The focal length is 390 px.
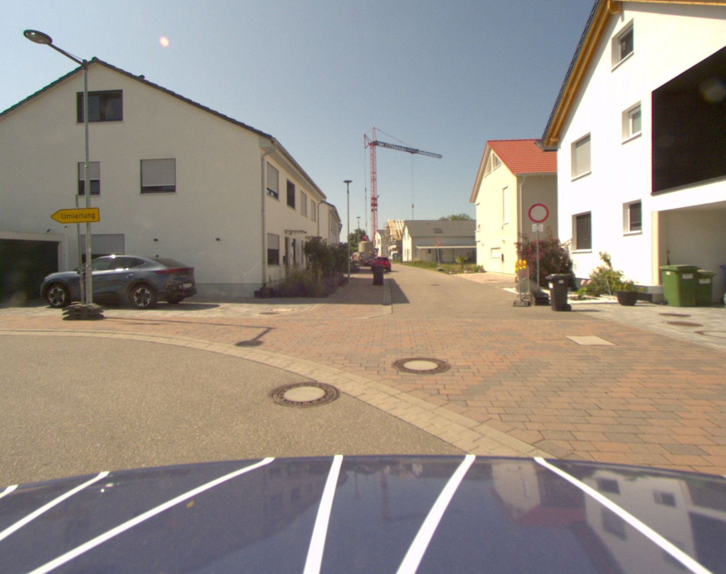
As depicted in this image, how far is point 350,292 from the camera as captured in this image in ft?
58.1

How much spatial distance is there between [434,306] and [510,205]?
535 inches

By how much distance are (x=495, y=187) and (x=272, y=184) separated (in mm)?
16479

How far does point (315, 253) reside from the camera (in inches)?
817

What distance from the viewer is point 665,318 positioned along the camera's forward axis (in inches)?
383

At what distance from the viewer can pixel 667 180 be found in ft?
36.5

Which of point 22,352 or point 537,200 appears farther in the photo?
point 537,200

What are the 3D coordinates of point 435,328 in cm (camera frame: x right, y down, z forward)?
(154, 87, 873)

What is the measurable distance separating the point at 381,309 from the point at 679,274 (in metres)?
7.82

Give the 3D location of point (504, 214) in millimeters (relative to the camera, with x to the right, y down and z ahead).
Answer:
(8752, -4597, 24733)

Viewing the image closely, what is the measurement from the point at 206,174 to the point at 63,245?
20.9 feet

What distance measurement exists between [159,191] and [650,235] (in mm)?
16274

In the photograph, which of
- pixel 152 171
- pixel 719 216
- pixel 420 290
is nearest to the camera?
pixel 719 216

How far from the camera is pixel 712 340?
7402 millimetres

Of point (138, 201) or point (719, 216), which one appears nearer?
point (719, 216)

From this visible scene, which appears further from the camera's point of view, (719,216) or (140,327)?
(719,216)

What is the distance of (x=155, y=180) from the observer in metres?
14.2

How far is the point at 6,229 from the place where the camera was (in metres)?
14.6

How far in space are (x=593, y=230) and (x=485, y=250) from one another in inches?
589

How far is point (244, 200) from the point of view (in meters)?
14.1

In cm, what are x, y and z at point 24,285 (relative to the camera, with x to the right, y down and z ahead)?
(-1196, -4, 1304)

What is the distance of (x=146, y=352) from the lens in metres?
6.78

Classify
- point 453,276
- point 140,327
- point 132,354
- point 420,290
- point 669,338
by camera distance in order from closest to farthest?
point 132,354 → point 669,338 → point 140,327 → point 420,290 → point 453,276
